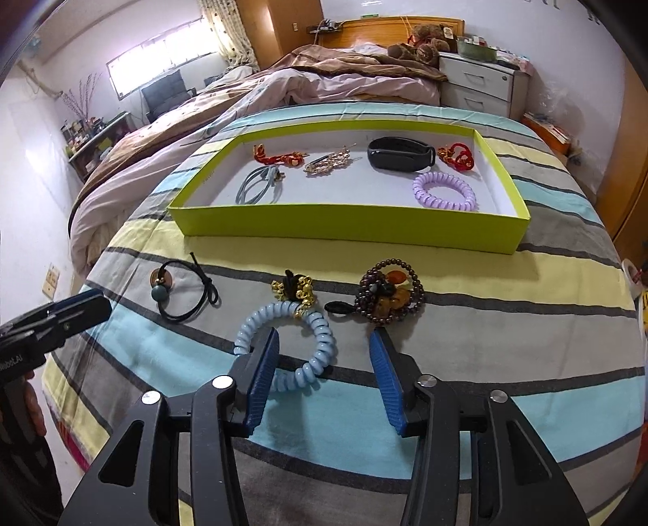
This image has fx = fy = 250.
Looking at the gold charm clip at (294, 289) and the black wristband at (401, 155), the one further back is the black wristband.
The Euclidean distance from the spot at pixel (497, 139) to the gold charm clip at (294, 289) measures 0.330 metres.
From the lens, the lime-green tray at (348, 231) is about 0.160 metres away.
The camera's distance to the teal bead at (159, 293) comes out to 0.162 metres.
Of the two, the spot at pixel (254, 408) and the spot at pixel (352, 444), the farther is the spot at pixel (352, 444).
